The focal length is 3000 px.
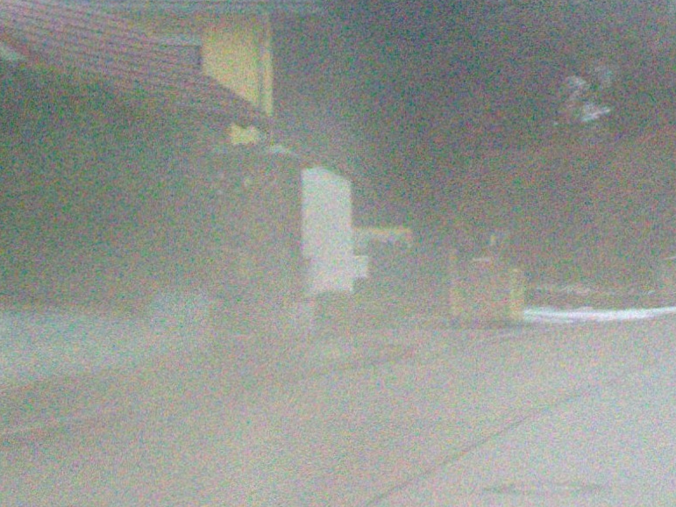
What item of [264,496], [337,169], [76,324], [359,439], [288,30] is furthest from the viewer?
[288,30]

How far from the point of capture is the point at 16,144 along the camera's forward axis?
27280mm

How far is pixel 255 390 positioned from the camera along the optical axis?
2699cm

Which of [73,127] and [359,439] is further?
[73,127]

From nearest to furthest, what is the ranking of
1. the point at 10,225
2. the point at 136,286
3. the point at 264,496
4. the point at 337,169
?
the point at 264,496, the point at 10,225, the point at 136,286, the point at 337,169

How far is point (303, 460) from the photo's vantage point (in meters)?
20.1

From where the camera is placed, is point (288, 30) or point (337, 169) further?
point (288, 30)

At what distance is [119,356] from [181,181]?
9.44 feet

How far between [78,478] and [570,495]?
12.2 ft

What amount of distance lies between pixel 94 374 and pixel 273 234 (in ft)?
39.4

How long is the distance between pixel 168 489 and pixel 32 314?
1011 cm

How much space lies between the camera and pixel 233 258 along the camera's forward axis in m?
35.8

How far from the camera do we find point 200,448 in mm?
21223

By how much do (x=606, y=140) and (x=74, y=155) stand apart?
45.6 meters

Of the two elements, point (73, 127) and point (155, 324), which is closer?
point (73, 127)

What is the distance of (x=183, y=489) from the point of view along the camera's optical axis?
17.9 metres

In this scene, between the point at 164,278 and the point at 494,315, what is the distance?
24.4 metres

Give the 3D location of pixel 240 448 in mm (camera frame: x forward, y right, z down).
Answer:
(21190, -683, 1363)

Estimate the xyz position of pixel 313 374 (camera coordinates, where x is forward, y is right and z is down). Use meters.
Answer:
(30.95, -0.25, 1.23)

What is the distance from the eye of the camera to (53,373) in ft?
93.0

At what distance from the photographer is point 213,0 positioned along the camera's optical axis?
64.6 metres

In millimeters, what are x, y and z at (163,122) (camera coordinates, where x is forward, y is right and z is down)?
(31915, -1844, -1378)

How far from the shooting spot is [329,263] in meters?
41.1
